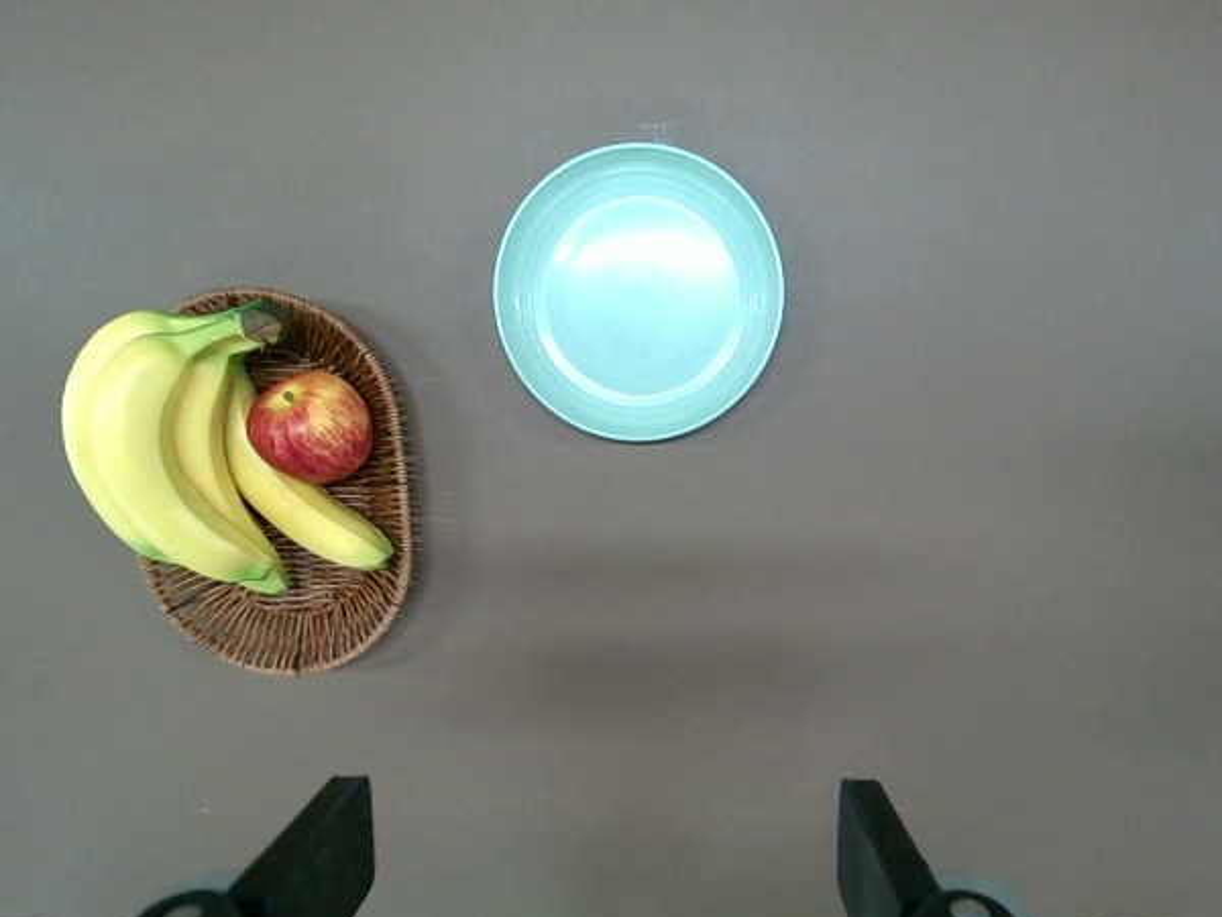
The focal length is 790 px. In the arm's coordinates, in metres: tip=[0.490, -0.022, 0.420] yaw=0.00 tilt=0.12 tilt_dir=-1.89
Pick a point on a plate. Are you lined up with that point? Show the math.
Plate: pixel (640, 270)
Spot straight below the gripper: (666, 465)
Offset right in the image ≈ -0.015 m
Offset up in the image ≈ 0.139 m
Image right, in the arm's axes = (cos(yaw), sin(yaw)) = (cos(0.00), sin(0.00)) = (1.000, 0.000)
Image up, in the arm's axes = (-sin(yaw), cos(yaw)) = (0.000, 1.000)
Move = offset right × image right + offset up × image up = -0.015 × (1.000, 0.000) + 0.139 × (0.000, 1.000) = (-0.015, 0.139) m
Goal = tip + move = (0.490, -0.022) + (-0.015, 0.139) = (0.475, 0.117) m
Length of the move = √((-0.015)² + 0.139²) = 0.140 m
Lined up (within 0.02 m)? 0.140 ≥ 0.02, so no
